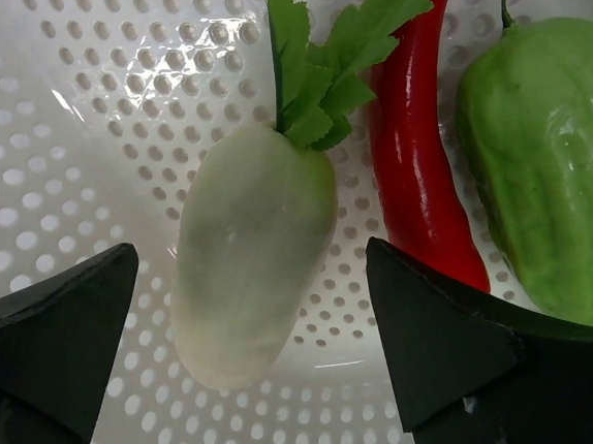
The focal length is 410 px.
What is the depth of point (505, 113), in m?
0.114
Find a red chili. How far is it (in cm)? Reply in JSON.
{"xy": [426, 222], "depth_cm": 14.6}
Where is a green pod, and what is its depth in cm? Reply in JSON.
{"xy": [525, 95], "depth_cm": 11.0}
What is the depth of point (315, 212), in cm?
13.2
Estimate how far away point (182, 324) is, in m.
0.163
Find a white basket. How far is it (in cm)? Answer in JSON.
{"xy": [91, 67], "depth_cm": 17.1}
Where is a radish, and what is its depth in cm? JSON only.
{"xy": [260, 205], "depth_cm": 12.7}
